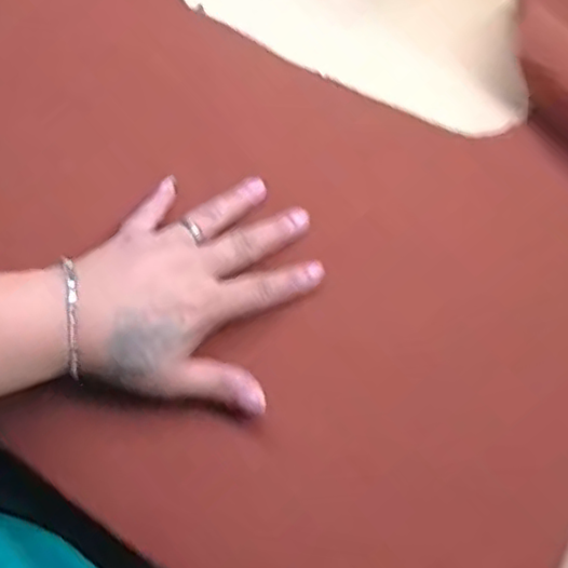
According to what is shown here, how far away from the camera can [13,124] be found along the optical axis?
41.8 cm

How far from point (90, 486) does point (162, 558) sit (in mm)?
48

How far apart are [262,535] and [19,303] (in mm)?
165

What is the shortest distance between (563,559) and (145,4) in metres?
0.391

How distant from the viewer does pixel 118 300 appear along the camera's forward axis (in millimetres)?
355

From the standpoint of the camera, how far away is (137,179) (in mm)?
424

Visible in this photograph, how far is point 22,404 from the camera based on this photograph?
35.2cm

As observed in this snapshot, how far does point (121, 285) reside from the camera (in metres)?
0.360

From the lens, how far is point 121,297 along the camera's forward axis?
0.356 meters

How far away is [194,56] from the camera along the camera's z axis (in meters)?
0.446

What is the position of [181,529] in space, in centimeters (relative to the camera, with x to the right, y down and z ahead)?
(-5.4, 11.7, 36.9)

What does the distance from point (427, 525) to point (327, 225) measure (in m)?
0.158

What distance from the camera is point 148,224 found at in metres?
0.390

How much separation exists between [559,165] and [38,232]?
1.015ft

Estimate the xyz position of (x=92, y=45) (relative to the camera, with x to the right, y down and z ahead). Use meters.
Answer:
(-0.130, -0.160, 0.437)

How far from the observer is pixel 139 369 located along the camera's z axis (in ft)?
1.154

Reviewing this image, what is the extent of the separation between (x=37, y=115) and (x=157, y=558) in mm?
262

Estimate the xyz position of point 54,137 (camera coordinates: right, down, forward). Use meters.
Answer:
(-0.148, -0.093, 0.422)
